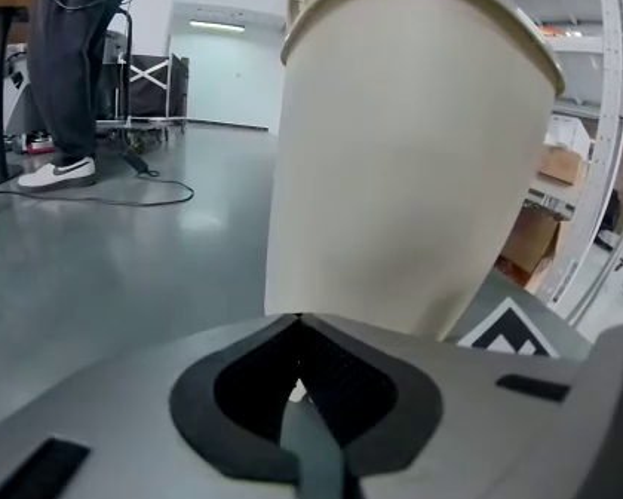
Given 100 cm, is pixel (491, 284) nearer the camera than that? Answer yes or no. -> yes
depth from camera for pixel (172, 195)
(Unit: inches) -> 26.3
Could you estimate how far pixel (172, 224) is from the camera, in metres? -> 0.516
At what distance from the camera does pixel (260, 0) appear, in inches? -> 92.2
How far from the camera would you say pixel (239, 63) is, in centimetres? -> 349.2
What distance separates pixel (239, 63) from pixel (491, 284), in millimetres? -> 5300
